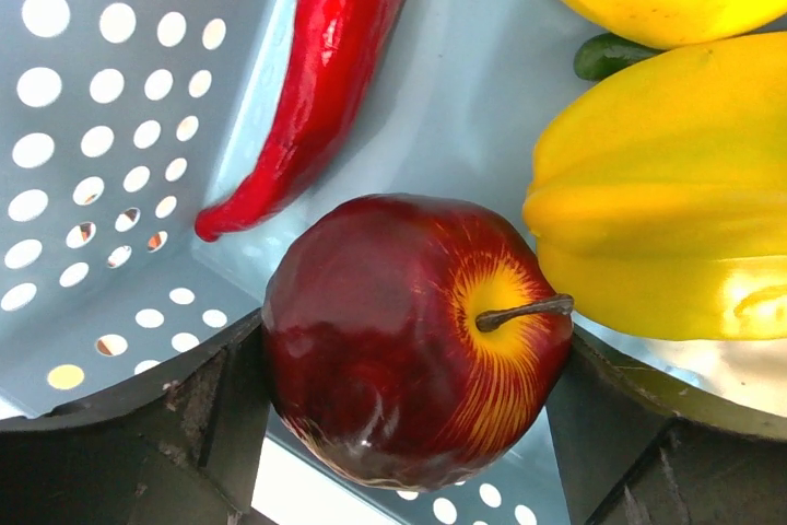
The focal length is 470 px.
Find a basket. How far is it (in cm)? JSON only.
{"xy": [112, 106], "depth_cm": 11.4}
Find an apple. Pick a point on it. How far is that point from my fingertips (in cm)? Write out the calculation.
Where the fingertips would meet: at (407, 324), depth: about 14.9 cm
Apple: at (418, 325), depth: about 8.8 cm
Forward = object depth - fingertip depth = 8.8 - 14.9 = -6.1 cm
Right of the fingertips: about 0.2 cm
Down from the fingertips: about -0.8 cm
Total distance = sqrt(forward^2 + right^2 + down^2) = sqrt((-6.1)^2 + 0.2^2 + (-0.8)^2) = 6.2 cm
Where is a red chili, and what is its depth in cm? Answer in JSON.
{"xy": [343, 27], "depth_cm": 11.5}
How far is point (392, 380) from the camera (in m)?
0.09
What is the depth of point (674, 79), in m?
0.09
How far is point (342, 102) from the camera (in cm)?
12.7
